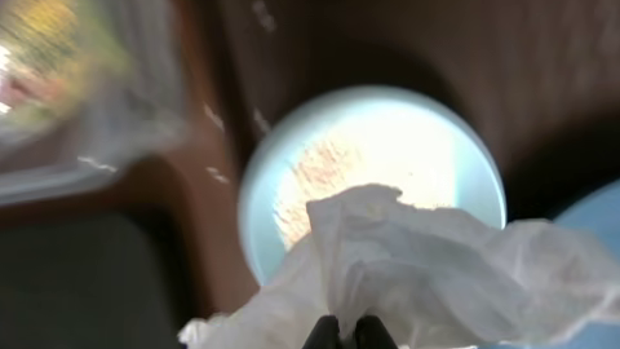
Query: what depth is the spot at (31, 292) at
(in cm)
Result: Maybe 27.0 cm.
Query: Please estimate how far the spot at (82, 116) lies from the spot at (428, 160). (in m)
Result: My estimate is 0.194 m.
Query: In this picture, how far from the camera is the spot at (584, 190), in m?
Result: Close to 0.216 m.
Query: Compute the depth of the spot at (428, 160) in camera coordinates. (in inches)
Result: 8.2 in, roughly.
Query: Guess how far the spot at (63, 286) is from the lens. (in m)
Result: Depth: 0.266 m.
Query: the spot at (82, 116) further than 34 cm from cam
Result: No
